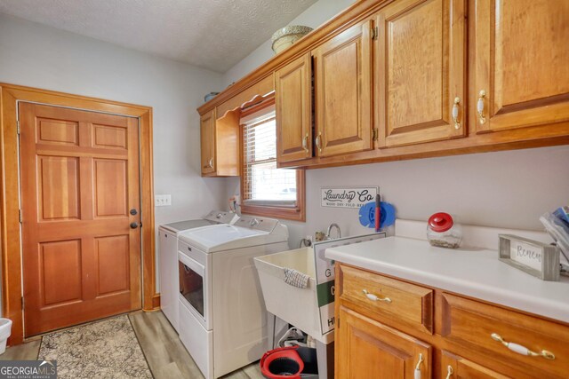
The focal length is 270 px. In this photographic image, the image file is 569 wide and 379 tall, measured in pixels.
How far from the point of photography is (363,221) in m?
1.62

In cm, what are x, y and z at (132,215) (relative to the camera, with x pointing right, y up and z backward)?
(-155, -26, -269)

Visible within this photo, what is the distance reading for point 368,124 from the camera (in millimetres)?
1261

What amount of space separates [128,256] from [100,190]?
71cm

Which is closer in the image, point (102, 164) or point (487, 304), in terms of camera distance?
point (487, 304)

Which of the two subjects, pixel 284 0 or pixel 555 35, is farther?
pixel 284 0

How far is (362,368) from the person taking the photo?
102cm

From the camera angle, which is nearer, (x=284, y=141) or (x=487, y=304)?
(x=487, y=304)

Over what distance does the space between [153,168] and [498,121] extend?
2824 millimetres

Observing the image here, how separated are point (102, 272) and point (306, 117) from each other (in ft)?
8.02

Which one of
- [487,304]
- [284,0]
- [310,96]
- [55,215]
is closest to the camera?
[487,304]

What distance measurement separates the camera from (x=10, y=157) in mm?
2137

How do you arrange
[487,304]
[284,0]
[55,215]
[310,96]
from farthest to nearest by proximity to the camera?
[55,215] > [284,0] > [310,96] > [487,304]

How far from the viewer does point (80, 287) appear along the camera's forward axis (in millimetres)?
2447

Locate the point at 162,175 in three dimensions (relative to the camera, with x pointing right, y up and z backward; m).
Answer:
(-1.31, 0.15, -2.85)

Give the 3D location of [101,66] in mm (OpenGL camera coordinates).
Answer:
(-1731, 1171, -2516)

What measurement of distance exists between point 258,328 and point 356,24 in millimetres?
2009

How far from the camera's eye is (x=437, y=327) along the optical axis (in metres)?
0.81

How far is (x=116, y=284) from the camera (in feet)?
8.62

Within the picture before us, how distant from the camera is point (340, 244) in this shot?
4.16ft

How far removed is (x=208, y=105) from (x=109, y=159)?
43.2 inches

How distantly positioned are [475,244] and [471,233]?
0.05m

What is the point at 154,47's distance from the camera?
8.60ft
